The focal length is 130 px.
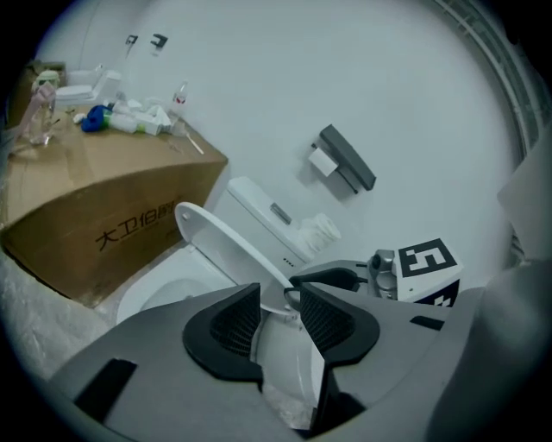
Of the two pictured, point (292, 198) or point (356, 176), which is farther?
point (292, 198)

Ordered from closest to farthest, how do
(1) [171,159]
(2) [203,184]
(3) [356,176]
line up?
(1) [171,159], (3) [356,176], (2) [203,184]

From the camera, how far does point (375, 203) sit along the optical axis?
1.722 ft

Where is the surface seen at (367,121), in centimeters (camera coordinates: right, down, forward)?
(35.5, -40.4, 39.2)

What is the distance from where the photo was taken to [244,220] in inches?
15.33

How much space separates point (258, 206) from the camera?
37.2 centimetres

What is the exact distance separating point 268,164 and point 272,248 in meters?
0.39

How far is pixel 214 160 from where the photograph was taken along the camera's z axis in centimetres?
51.4

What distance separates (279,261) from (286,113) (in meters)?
0.59

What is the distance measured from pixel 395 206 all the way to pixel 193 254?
88.9 centimetres

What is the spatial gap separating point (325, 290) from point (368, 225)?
2.118 ft

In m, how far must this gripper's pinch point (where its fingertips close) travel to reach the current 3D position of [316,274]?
0.09

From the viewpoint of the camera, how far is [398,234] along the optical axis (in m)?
0.55

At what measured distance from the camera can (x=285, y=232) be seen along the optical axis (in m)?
0.38

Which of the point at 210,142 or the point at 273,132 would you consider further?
the point at 210,142

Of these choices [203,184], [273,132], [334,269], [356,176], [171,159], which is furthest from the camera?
[203,184]

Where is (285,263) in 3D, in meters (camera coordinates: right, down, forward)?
(0.017, 0.141, 0.417)

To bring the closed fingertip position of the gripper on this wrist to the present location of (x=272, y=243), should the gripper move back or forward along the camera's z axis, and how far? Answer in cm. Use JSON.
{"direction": "forward", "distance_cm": 28.5}

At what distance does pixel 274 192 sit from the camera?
627mm

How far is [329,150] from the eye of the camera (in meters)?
0.46

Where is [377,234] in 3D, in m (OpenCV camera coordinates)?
(0.503, 0.070, 0.583)

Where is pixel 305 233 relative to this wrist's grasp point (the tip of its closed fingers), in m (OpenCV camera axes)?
(0.071, -0.014, 0.286)

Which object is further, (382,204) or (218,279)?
(382,204)

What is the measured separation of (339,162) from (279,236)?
14.48 inches

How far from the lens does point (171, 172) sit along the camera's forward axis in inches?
13.45

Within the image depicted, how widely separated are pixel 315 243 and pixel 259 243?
0.17m

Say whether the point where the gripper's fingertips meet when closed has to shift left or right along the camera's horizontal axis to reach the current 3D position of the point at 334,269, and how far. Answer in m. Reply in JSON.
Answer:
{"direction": "right", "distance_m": 0.072}
